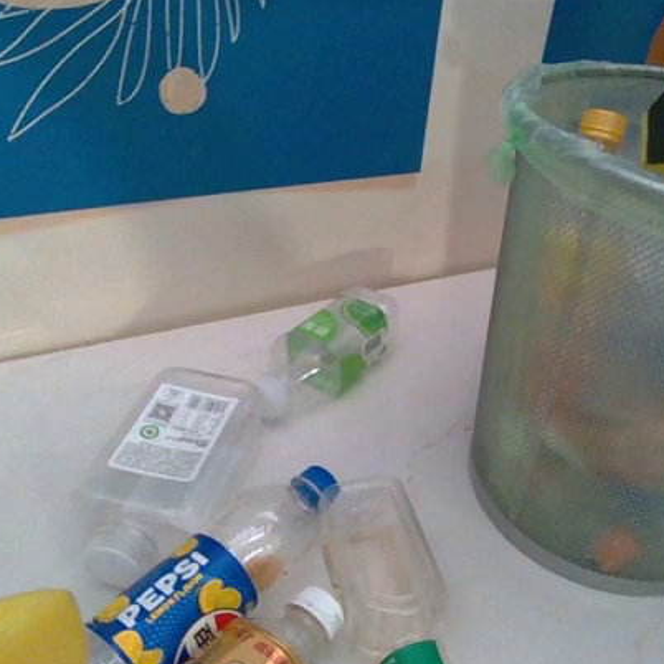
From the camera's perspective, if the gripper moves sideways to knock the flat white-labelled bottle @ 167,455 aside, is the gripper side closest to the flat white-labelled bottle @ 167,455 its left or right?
left
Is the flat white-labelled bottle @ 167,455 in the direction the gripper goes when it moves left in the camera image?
yes
